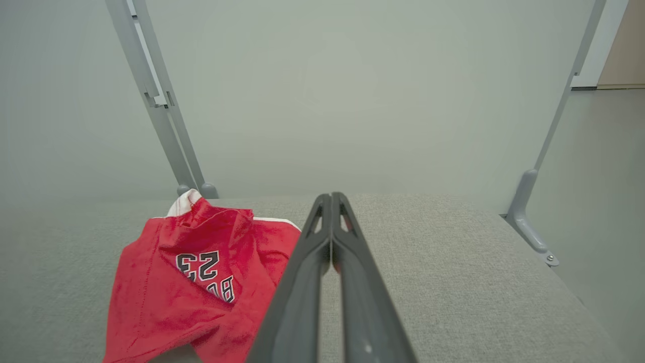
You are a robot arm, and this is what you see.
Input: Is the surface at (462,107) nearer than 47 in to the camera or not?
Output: yes
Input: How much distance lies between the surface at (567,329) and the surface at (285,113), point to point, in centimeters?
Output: 60.5 cm
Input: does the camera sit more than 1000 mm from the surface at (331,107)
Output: no
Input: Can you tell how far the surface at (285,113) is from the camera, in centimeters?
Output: 62.9 cm
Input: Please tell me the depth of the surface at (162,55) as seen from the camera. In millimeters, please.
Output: 562 mm
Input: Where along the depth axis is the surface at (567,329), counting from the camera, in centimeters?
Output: 21.3 cm
